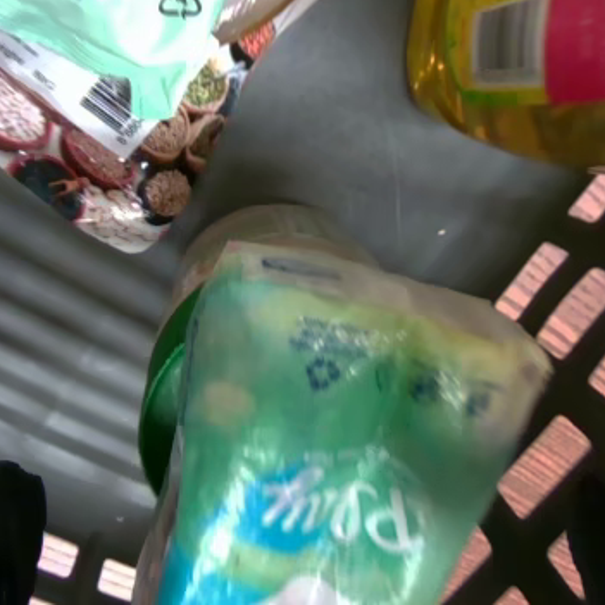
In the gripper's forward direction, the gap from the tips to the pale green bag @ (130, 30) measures 5.9 centimetres.
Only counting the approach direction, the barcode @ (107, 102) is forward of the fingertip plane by 7.5 centimetres.
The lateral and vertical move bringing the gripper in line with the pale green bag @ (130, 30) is 3.5 centimetres to the left and 7.1 centimetres up.
